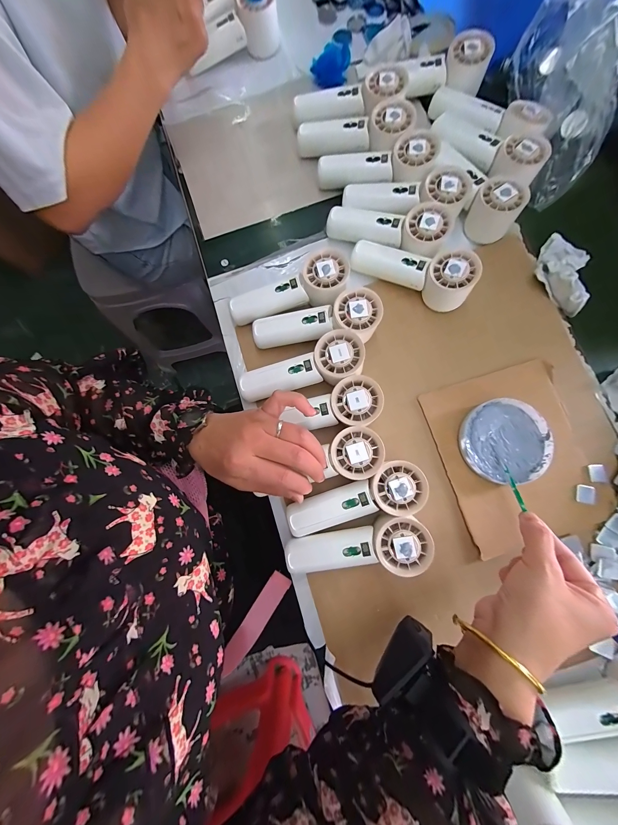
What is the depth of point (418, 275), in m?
0.33
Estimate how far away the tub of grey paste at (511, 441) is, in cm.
33.9
